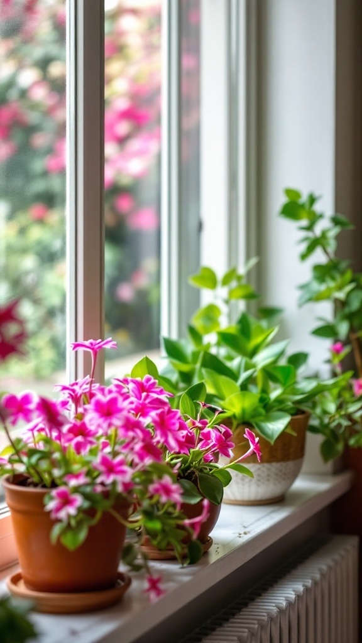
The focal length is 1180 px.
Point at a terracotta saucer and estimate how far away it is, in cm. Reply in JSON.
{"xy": [68, 598], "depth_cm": 137.2}
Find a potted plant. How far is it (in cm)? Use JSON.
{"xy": [247, 383], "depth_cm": 178.8}
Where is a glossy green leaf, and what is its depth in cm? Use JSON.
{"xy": [273, 425], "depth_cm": 171.7}
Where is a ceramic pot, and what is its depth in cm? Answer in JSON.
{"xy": [269, 466], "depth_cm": 178.4}
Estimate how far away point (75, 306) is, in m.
1.646
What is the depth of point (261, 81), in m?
2.153
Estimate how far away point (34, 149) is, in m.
1.657
